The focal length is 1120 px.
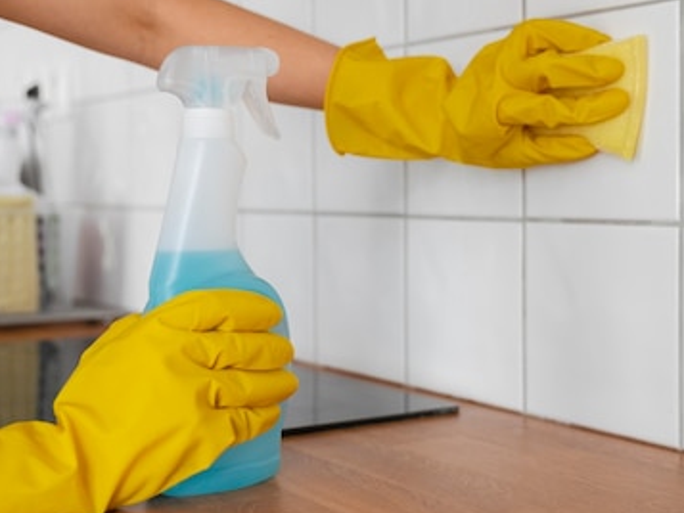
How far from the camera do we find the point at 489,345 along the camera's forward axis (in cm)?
105

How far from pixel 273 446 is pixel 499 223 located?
13.8 inches

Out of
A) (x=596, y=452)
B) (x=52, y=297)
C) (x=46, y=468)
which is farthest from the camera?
(x=52, y=297)

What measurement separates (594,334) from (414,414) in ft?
0.57

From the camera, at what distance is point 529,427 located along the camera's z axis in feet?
3.18

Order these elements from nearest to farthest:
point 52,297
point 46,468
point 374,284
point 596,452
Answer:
point 46,468 < point 596,452 < point 374,284 < point 52,297

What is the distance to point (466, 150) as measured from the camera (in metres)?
0.95

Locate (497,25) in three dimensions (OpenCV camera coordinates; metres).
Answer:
(0.14, -0.21, 1.02)

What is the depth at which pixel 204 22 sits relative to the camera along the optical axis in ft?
3.25

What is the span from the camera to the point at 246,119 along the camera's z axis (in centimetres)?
143

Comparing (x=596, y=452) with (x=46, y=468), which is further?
(x=596, y=452)

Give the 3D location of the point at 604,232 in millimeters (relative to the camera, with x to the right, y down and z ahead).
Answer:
(217, -20, 930)

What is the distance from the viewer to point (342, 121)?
100 centimetres

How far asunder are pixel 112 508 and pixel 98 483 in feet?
0.14

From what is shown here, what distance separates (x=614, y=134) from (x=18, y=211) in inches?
40.2

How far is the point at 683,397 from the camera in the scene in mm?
879

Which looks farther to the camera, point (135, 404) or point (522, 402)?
point (522, 402)

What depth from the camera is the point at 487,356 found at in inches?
41.6

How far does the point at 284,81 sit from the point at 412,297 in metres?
0.27

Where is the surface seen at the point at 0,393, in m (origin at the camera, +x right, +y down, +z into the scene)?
(-0.34, 0.13, 1.10)

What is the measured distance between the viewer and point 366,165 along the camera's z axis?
1.21 m

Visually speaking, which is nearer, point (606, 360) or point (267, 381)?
point (267, 381)

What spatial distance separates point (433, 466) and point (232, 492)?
0.52ft
